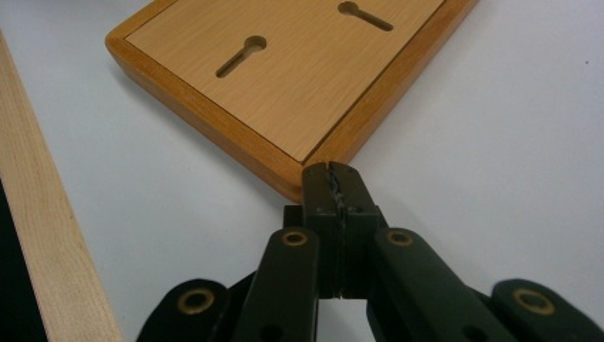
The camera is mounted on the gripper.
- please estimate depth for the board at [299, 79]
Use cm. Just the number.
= 12.8
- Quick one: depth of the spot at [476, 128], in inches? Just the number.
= 5.5
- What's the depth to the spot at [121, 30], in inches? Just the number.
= 5.6
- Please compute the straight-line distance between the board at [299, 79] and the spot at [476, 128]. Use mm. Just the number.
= 83
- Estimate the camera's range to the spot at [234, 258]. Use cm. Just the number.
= 11.9
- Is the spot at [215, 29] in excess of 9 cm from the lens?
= yes
